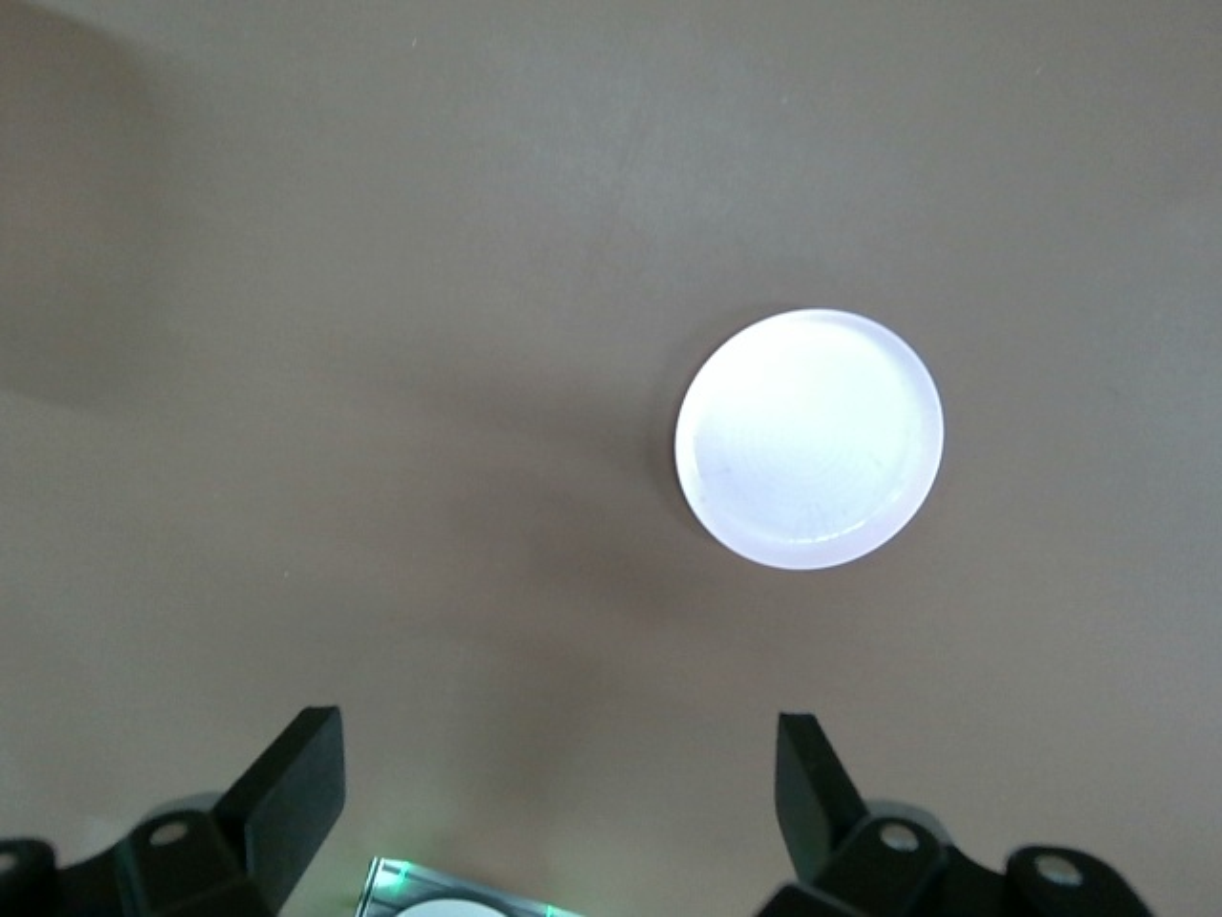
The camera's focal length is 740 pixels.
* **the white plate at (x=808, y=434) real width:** 18.5 centimeters
